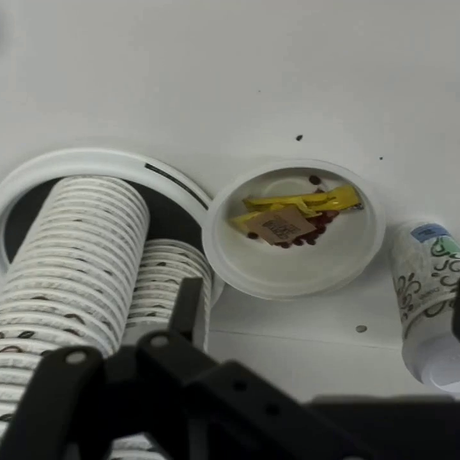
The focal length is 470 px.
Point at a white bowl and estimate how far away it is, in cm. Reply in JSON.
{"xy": [279, 273], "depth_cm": 46.4}
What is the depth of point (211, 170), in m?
0.419
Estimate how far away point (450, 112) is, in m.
0.383
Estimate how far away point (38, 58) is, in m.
0.355
